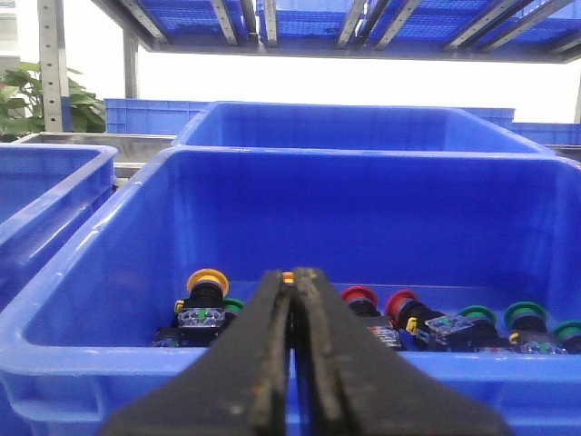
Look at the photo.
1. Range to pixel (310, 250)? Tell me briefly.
It's about 50.6 centimeters away.
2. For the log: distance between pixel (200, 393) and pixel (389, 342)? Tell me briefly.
31.9 centimeters or so.
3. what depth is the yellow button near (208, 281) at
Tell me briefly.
Its depth is about 41.0 centimeters.
